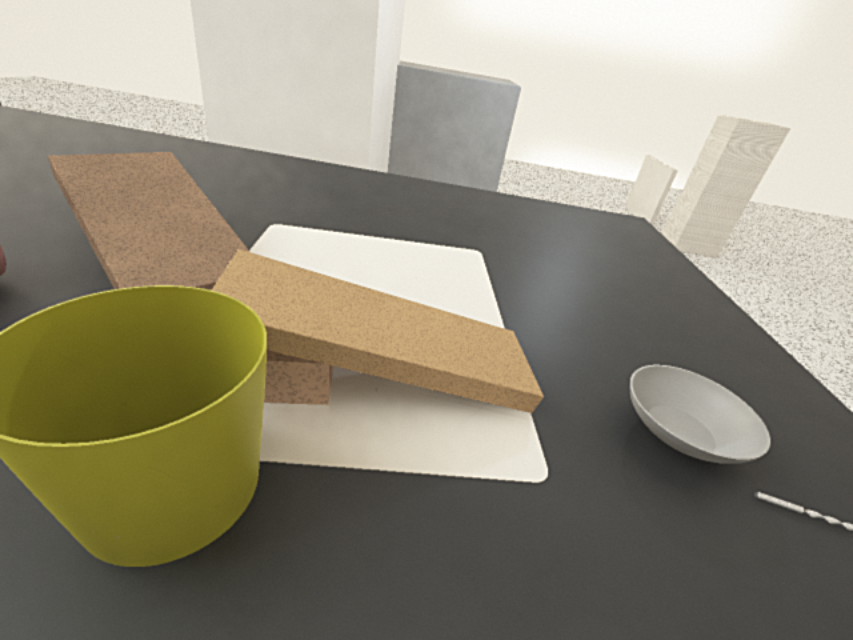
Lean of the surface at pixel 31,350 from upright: 5°
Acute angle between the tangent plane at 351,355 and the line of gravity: 1°
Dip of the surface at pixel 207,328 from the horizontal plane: 85°
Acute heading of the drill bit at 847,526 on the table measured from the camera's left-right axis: 19°
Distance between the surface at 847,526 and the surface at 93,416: 41.4cm
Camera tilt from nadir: 57°
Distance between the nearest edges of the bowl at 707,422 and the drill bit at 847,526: 1.9cm
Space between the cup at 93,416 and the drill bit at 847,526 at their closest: 28.9cm
